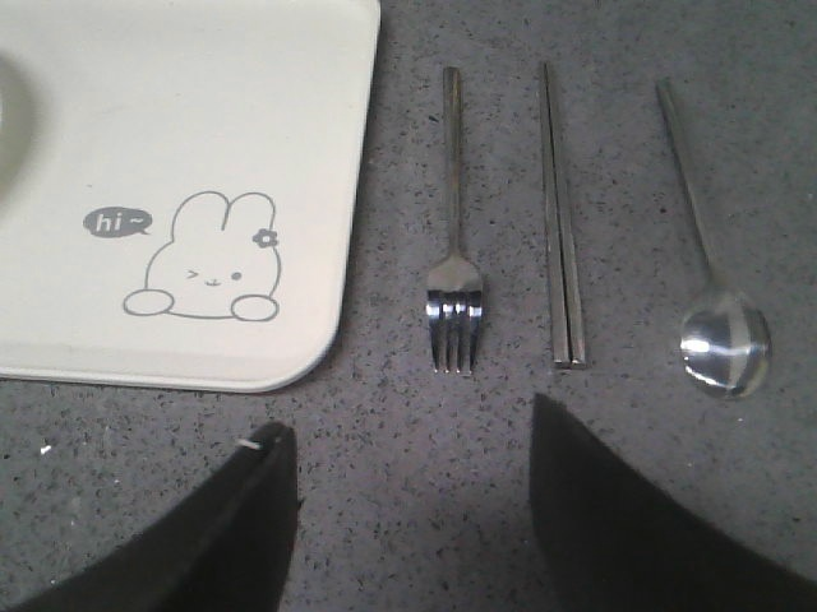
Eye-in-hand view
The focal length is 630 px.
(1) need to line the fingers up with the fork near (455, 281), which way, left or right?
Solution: right
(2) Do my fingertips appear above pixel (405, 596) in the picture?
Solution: yes
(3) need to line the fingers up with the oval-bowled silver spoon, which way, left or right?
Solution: right
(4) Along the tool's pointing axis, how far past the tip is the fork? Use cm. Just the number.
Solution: 16.0
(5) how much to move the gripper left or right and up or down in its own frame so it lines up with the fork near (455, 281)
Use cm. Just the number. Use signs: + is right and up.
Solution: 1.8, -2.1
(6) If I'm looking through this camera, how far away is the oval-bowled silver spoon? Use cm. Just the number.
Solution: 27.0
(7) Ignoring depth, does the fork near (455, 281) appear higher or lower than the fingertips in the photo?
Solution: higher
